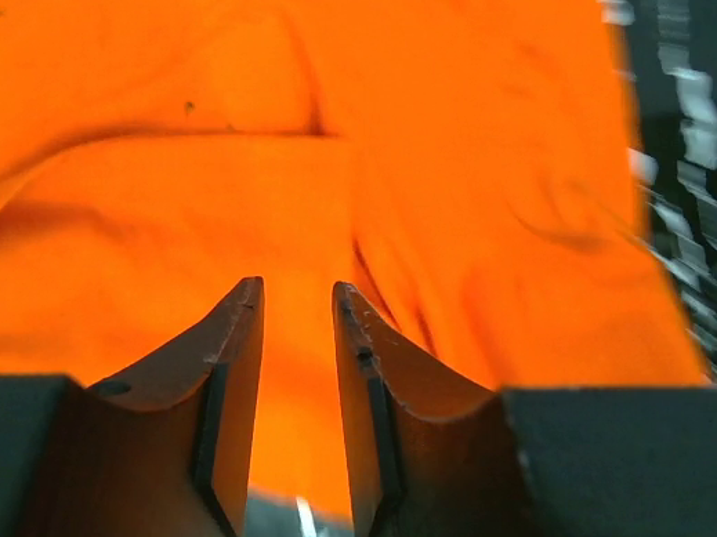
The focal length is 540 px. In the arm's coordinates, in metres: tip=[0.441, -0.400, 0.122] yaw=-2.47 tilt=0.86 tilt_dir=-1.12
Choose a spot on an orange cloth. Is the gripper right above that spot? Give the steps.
Orange cloth: at (138, 100)
Where the gripper would land: (247, 263)
Offset right in the picture ≈ -0.046 m
Offset up in the picture ≈ 0.069 m
Picture right, in the arm's axes = (cos(yaw), sin(yaw)) = (cos(-2.47), sin(-2.47)) = (-0.783, -0.622)
Picture up, in the arm's axes = (-sin(yaw), cos(yaw)) = (0.622, -0.783)
Move = offset right × picture right + offset up × picture up = -0.046 × (-0.783, -0.622) + 0.069 × (0.622, -0.783) = (0.079, -0.025) m
Goal = tip + move = (0.441, -0.400) + (0.079, -0.025) = (0.520, -0.425) m
Distance to move = √(0.079² + (-0.025)²) = 0.083 m
Lined up (within 0.02 m)? 0.083 ≥ 0.02, so no
